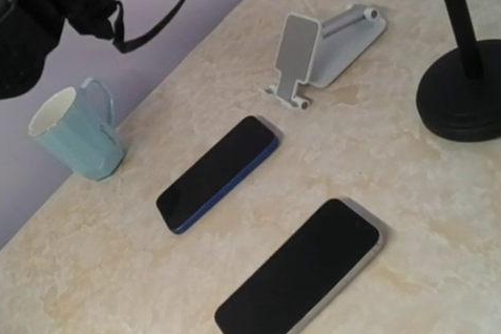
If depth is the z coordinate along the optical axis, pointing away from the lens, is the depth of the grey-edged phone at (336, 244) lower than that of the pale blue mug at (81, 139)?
Yes.
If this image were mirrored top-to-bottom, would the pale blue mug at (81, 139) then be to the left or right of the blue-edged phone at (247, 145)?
Left.
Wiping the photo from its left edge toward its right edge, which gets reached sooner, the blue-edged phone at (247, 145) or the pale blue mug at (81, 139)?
The pale blue mug.
